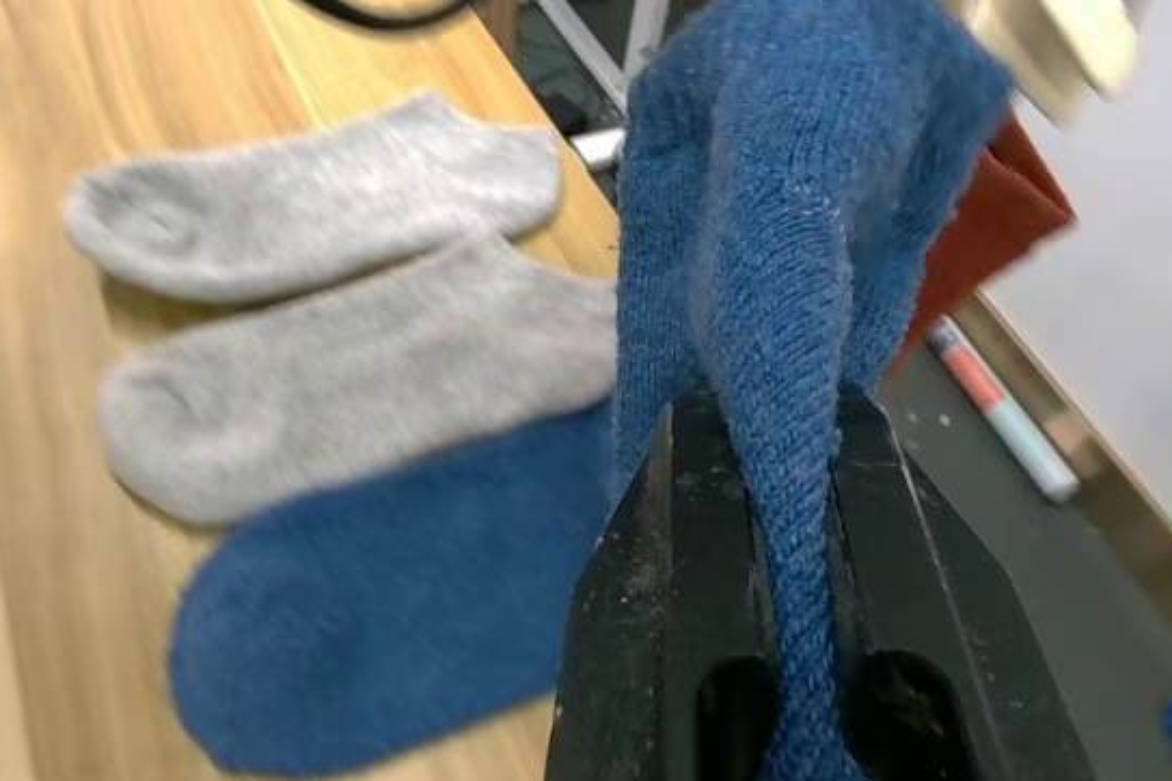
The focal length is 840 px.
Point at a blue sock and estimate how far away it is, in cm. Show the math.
Pixel: (385, 611)
Edge pixels: (367, 479), (446, 732)
Size in the image = √((446 − 367)² + (732 − 479)²) = 265 px
True size ≈ 8.3 cm
Depth = focal length × true size / size in the image = 840 × 8.3 / 265 = 26.3 cm
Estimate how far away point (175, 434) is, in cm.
26.9
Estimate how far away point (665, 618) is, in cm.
6.1
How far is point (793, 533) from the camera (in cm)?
6.9
